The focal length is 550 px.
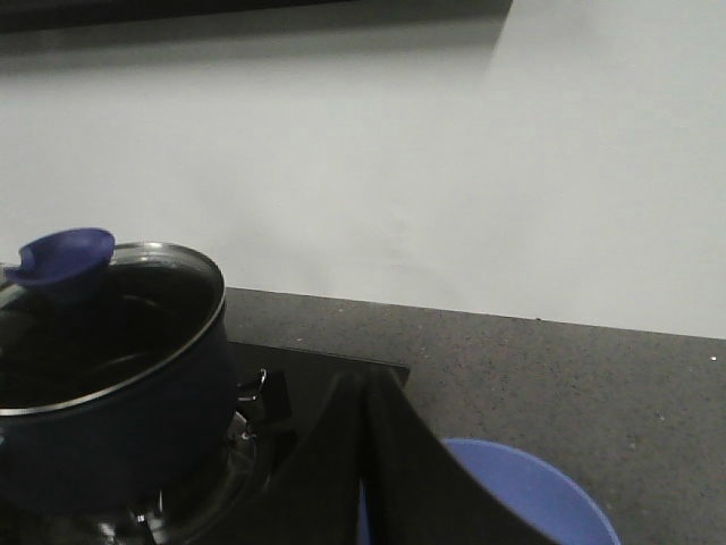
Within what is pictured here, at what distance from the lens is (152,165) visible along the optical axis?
0.628 m

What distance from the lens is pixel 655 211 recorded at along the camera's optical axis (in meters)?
0.483

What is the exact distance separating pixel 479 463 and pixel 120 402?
20.3cm

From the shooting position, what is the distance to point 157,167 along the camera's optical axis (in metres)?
0.628

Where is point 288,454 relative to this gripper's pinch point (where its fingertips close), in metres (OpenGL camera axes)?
(-0.060, -0.115, -0.304)

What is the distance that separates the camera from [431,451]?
81mm

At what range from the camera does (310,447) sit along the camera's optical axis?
0.082m

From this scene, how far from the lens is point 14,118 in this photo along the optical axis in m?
0.657

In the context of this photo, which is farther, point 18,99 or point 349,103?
point 18,99

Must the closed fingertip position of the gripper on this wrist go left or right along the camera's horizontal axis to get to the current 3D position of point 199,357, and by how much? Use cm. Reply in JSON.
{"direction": "left", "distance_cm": 9.8}

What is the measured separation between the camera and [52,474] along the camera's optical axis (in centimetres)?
29.6

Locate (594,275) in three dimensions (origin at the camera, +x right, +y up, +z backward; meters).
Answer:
(0.216, -0.014, -0.529)

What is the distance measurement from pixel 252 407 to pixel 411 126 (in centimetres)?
28.5

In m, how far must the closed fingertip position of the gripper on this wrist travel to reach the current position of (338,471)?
0.042

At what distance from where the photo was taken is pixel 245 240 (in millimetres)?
640

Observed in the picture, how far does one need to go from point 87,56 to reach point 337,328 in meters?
0.386

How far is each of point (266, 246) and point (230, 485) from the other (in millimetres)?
300

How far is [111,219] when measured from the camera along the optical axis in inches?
27.07

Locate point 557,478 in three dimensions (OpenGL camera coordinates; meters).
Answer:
(0.102, -0.117, -0.301)

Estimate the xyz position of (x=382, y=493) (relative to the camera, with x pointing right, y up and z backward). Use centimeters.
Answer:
(0.2, -3.0, -7.3)

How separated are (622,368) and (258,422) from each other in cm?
30.7

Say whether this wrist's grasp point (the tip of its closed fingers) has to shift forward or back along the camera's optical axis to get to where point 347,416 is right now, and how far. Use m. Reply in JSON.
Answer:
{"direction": "back", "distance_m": 0.026}

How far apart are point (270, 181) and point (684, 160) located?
38.5cm

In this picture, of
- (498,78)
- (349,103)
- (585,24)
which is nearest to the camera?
(585,24)

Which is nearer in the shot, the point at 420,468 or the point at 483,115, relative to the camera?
the point at 420,468

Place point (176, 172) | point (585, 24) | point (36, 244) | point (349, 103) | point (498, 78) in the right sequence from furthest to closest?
point (176, 172)
point (349, 103)
point (498, 78)
point (585, 24)
point (36, 244)
